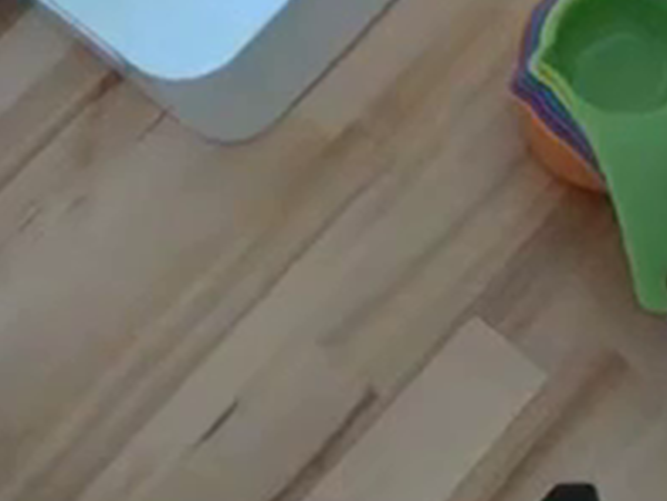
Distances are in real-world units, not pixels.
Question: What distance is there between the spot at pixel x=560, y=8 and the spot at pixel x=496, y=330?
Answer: 0.134m

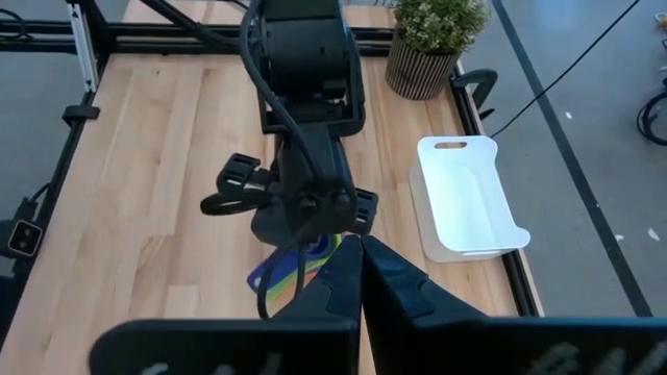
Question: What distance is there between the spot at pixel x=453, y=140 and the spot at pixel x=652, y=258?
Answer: 1.613m

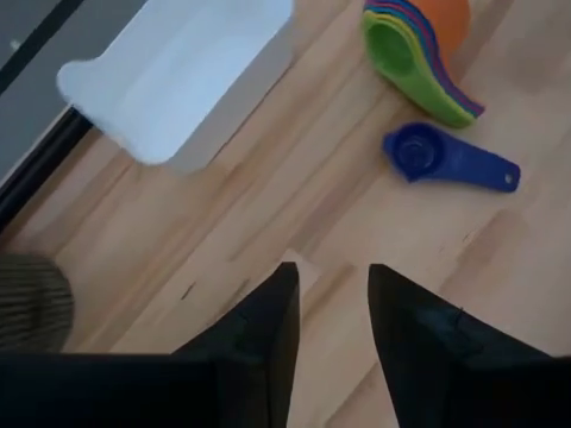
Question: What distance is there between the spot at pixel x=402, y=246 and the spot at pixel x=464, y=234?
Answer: 0.060m

